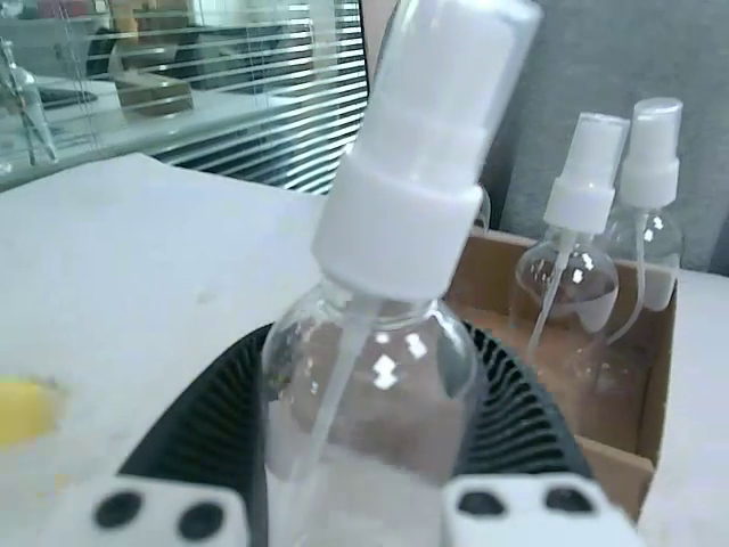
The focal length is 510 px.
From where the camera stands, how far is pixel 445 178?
0.083m

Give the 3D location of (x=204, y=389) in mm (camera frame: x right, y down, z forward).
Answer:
(-33, 22, 99)

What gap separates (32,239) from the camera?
0.527 metres

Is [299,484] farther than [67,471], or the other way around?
[67,471]

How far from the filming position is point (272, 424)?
10.3 centimetres

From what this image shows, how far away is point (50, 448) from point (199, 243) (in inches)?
10.95

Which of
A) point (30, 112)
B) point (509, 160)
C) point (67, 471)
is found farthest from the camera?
point (30, 112)

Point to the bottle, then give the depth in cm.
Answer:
(370,393), 9.7 cm

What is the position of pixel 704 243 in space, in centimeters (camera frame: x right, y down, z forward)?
(24.8, -2.3, 38.6)

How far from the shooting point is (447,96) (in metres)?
0.079

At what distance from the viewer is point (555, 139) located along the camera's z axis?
1.356 ft

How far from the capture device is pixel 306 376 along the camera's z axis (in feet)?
0.329

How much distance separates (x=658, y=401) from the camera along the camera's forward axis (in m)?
0.232

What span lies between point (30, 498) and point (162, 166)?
0.635 m

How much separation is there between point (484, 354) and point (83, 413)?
26.0 cm

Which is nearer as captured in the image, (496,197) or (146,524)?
(146,524)

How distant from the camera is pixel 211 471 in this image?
8.7cm

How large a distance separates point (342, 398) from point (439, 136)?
0.051m
